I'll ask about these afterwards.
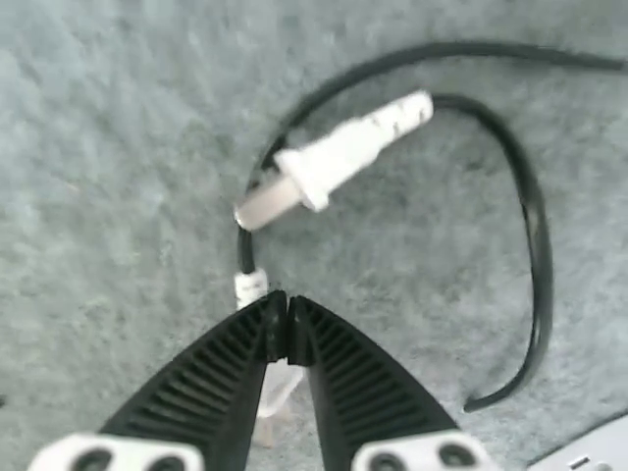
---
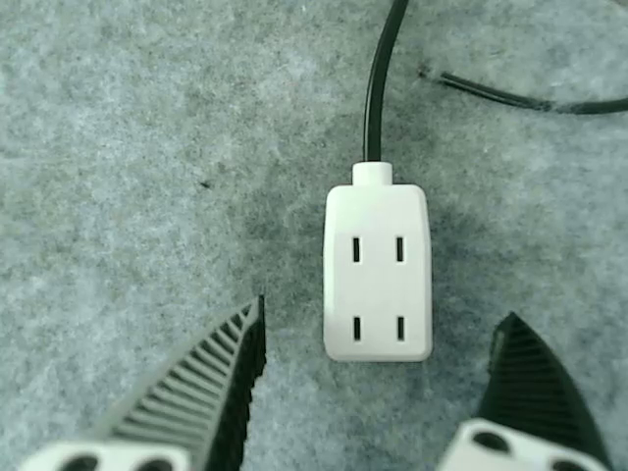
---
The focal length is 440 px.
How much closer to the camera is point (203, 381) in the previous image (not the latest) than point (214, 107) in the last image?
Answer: 5.3 centimetres
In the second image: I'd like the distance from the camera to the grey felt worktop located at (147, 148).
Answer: 14.5 centimetres
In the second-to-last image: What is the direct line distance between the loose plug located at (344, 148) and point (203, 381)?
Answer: 6.1 centimetres
